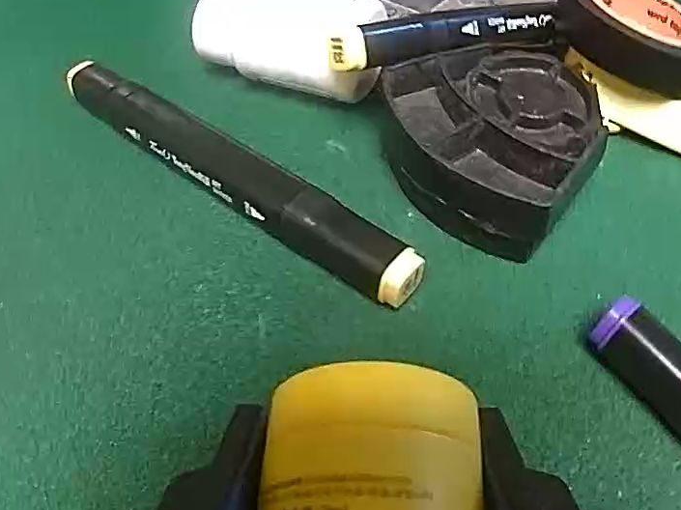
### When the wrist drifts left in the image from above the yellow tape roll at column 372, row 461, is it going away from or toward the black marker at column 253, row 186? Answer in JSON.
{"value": "toward"}

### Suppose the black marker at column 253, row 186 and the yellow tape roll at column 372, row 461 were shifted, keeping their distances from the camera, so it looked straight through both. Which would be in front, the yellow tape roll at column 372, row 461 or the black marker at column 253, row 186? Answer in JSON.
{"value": "the yellow tape roll"}

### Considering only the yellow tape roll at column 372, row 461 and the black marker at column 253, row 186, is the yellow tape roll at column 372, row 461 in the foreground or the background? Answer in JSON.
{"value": "the foreground"}

